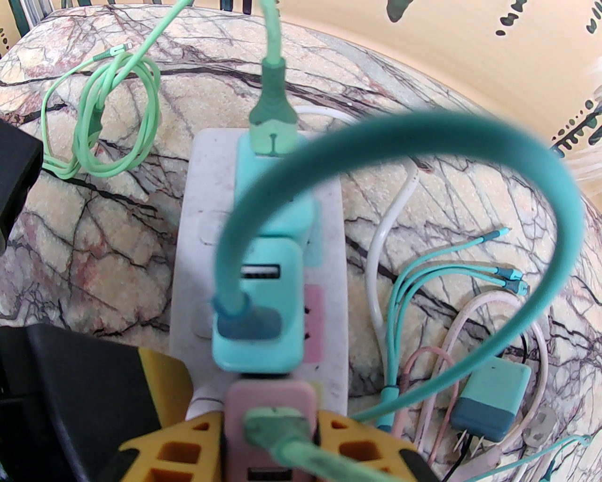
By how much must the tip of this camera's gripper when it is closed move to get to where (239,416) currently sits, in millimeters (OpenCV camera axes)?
(-11, -4, -17)

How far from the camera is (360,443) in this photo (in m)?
0.064

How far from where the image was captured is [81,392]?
6.6 centimetres

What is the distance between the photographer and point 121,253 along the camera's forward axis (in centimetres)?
16.5

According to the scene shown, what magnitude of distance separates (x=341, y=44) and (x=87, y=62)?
0.794ft

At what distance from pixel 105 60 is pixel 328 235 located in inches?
10.03

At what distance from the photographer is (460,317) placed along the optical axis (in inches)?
6.76

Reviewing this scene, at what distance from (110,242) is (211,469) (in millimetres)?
147

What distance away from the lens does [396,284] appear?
172mm

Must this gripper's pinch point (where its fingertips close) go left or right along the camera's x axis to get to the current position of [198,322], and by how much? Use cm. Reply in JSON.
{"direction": "left", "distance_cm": 3.3}

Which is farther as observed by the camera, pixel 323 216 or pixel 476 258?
pixel 476 258

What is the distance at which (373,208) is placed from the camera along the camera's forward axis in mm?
190

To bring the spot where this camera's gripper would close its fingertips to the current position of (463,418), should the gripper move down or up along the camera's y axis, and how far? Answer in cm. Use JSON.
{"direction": "down", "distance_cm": 5.1}

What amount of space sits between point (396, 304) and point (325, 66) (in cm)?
19.9

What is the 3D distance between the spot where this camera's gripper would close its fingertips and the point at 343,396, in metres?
0.048

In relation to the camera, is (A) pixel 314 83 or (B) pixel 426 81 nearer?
(A) pixel 314 83

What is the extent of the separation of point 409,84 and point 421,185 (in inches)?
4.53

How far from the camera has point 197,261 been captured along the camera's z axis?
13.7 cm

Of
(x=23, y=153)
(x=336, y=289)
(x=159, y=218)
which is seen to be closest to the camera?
(x=23, y=153)

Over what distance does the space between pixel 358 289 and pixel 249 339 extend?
106 mm

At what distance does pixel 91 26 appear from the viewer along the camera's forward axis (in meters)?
0.243

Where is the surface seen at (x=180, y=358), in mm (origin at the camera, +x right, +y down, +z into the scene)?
(-38, 48, 123)

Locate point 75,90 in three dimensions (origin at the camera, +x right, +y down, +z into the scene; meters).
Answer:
(-0.168, -0.132, 0.205)

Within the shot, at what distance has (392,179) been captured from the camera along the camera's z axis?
0.656ft

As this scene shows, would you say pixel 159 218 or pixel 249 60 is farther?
pixel 249 60

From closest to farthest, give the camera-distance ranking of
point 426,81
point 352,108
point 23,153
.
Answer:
point 23,153 < point 352,108 < point 426,81

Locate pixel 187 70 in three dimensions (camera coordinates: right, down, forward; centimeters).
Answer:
(-6.7, -14.0, 21.9)
